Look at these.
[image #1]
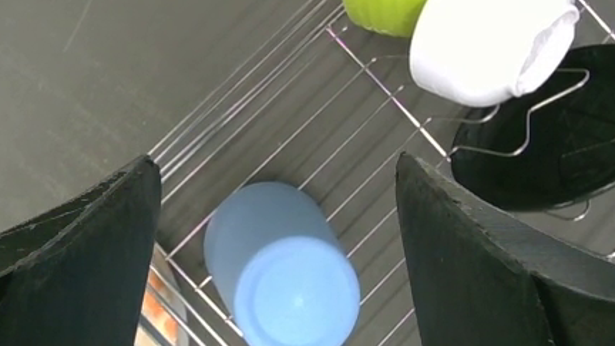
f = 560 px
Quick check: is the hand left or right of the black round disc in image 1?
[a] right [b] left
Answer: [b]
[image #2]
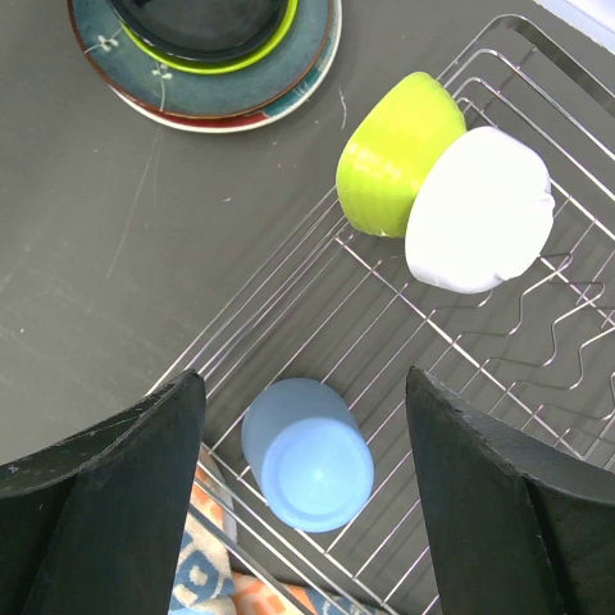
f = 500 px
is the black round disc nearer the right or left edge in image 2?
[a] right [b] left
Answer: [b]
